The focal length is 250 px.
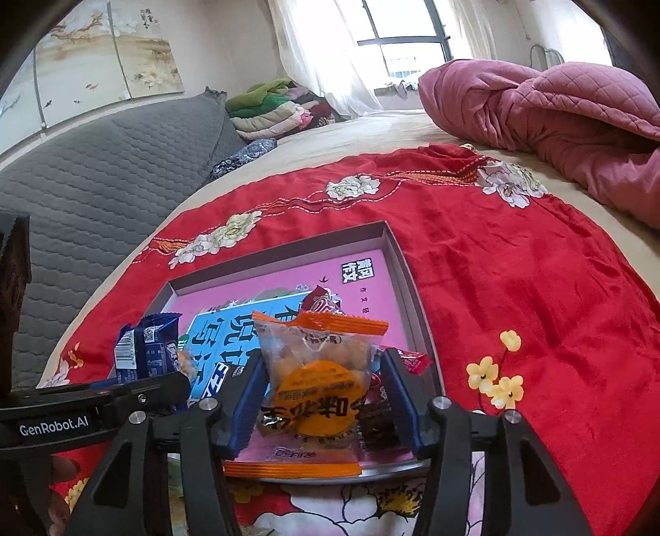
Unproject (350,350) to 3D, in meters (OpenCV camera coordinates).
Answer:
(0.010, 0.026, 0.104)

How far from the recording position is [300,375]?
97 millimetres

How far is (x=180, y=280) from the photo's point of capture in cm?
30.6

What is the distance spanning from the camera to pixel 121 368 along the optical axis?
0.398ft

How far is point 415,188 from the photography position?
0.33 m

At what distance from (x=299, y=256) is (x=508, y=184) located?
332mm

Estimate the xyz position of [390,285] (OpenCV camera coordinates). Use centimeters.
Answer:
(5.5, -0.3, 21.6)

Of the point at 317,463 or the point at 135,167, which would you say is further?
the point at 135,167

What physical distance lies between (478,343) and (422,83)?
72.9 centimetres

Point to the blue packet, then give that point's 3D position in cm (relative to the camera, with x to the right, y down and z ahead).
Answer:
(144,351), at (-11.4, 3.9, 12.5)

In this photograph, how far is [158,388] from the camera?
0.11 metres

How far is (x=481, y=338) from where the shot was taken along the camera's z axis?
0.485 feet

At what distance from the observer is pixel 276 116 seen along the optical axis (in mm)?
1450

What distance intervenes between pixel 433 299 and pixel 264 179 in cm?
54.7

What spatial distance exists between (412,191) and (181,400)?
14.09 inches

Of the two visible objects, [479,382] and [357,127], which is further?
[357,127]

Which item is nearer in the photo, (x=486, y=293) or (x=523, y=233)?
(x=486, y=293)

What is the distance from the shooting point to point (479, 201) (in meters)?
0.28
